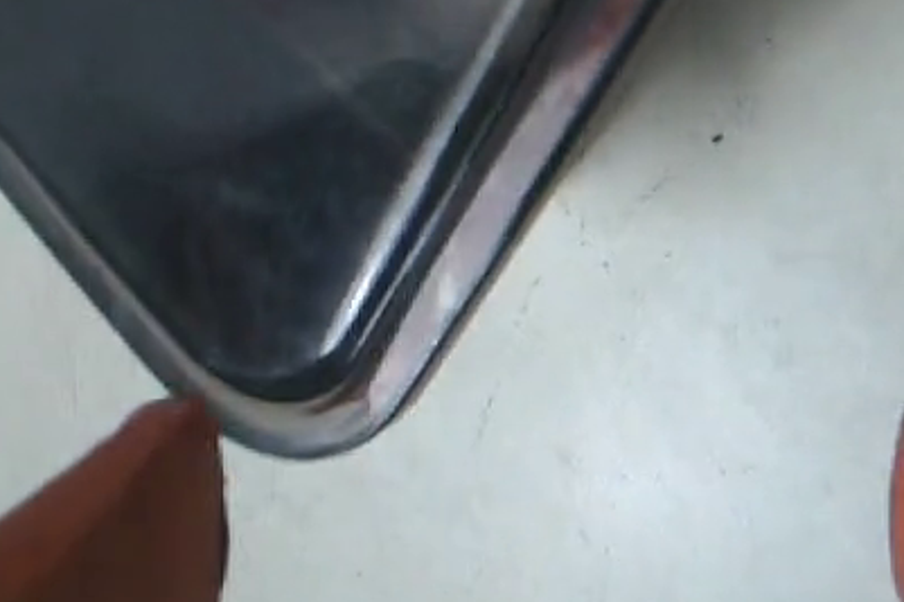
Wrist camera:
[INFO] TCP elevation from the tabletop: 3.7 inches
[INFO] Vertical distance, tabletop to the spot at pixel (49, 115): 2.6 inches
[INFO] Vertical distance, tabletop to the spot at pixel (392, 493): 0.0 inches
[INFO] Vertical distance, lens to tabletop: 7.1 inches
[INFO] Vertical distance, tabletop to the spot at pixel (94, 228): 2.7 inches
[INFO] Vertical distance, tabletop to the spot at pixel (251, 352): 2.7 inches
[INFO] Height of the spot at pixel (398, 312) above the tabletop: 2.6 inches
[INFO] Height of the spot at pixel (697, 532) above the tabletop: 0.0 inches
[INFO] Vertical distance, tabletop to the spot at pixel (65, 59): 2.6 inches
